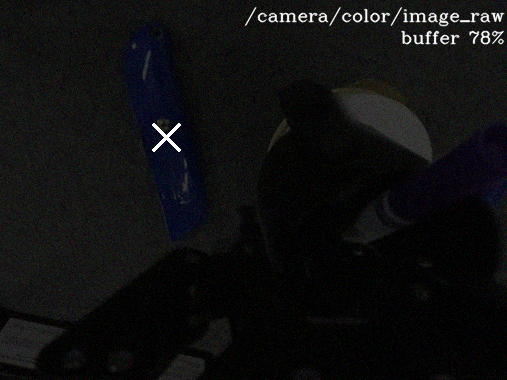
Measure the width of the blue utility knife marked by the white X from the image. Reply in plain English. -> My estimate is 3.4 centimetres.
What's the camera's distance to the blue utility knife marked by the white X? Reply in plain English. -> About 25.1 centimetres from the camera.
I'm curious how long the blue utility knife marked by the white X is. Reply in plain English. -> Best guess, 13.7 centimetres.
